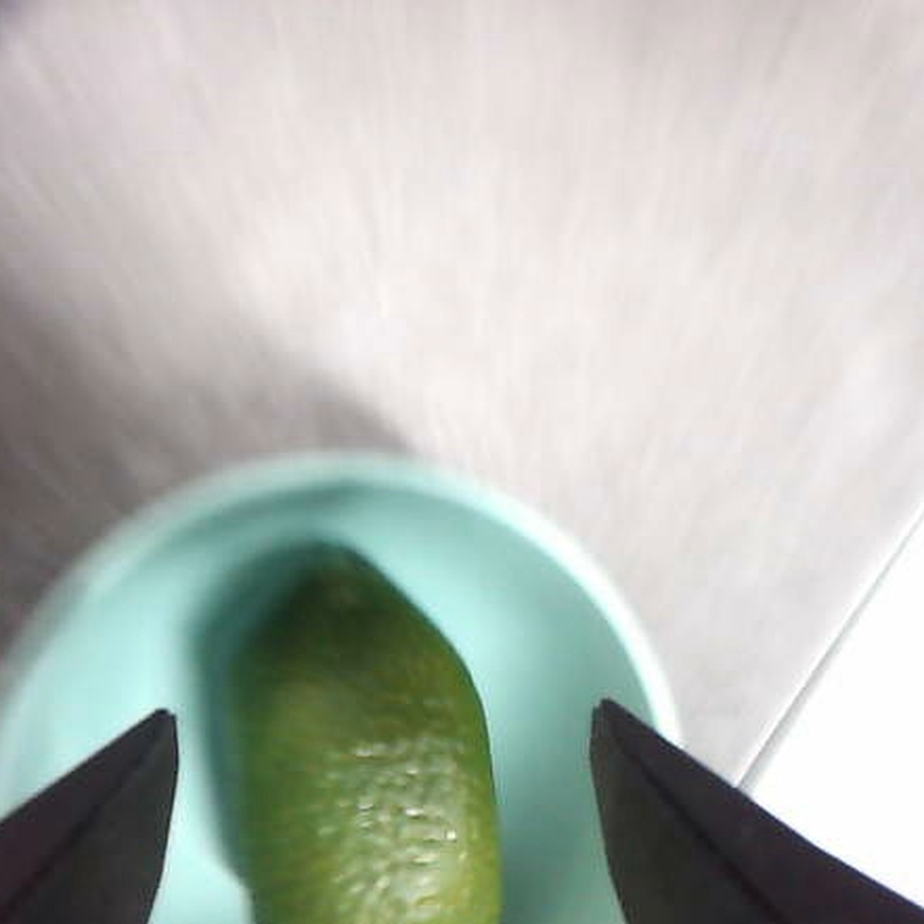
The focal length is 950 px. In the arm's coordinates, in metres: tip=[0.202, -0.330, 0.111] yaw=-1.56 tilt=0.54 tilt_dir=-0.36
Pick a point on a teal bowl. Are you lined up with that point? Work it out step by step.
Teal bowl: at (543, 629)
Going straight down, the gripper lands at: (340, 707)
Error right in the picture: about 0.043 m
Error up in the picture: about 0.014 m
Picture right, in the arm's axes = (cos(yaw), sin(yaw)) = (cos(-1.56), sin(-1.56)) = (0.011, -1.000)
Picture up, in the arm's axes = (-sin(yaw), cos(yaw)) = (1.000, 0.011)
Move = error right * picture right + error up * picture up = 0.043 * (0.011, -1.000) + 0.014 * (1.000, 0.011) = (0.014, -0.043) m
Target = tip + move = (0.202, -0.330) + (0.014, -0.043) = (0.216, -0.373) m
Distance to move = sqrt(0.014^2 + (-0.043)^2) = 0.045 m
Lined up (within 0.02 m)? 0.045 >= 0.02, so no
